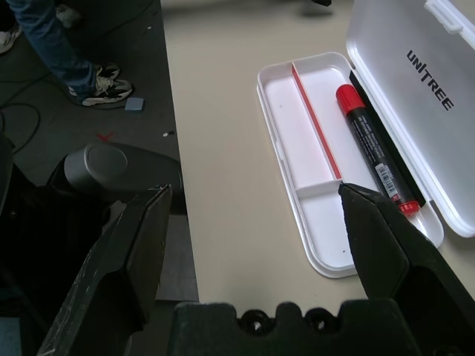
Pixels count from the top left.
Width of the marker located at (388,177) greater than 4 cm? No.
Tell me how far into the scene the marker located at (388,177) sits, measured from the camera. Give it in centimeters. Around 20.5 cm.
